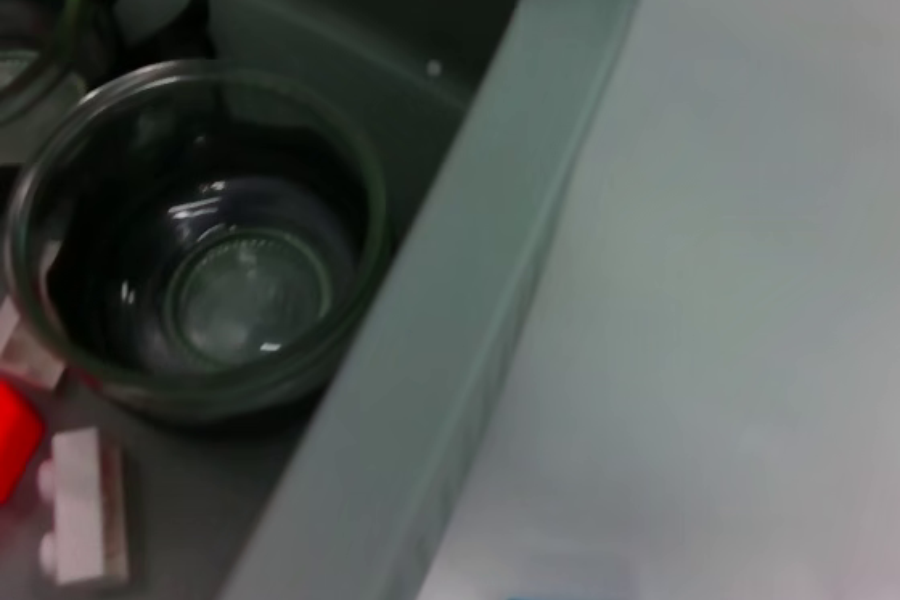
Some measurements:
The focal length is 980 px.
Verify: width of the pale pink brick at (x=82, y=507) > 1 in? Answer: Nope.
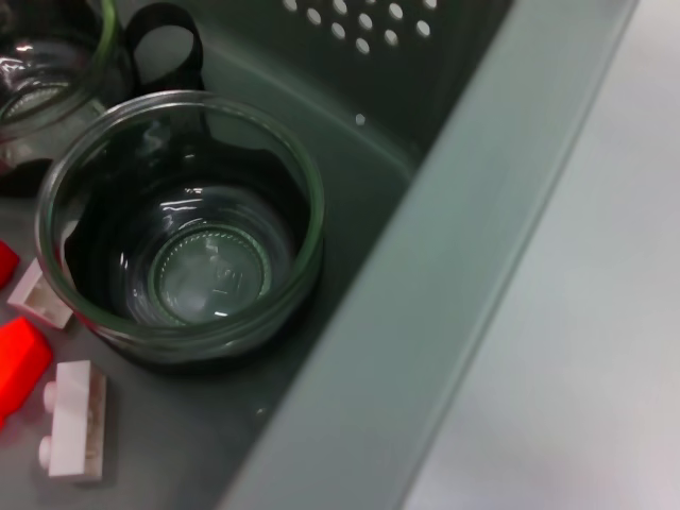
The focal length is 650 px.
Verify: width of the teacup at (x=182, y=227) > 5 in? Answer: Nope.
